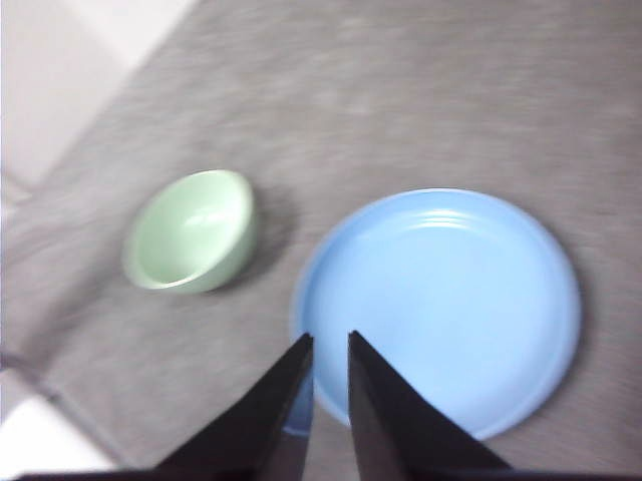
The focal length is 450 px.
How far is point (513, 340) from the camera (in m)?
0.310
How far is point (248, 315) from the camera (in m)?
0.417
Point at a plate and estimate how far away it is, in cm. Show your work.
Position in the image: (457, 286)
Opposite edges: (295, 295), (578, 325)
Size in the image = sqrt((578 - 295)**2 + (325 - 295)**2) = 285 px
Real size ~ 20.2 cm
Distance = focal length * real size / size in the image = 450 * 20.2 / 285 = 31.9 cm
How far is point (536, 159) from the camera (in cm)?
38.4
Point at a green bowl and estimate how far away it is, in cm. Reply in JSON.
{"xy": [193, 237], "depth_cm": 50.5}
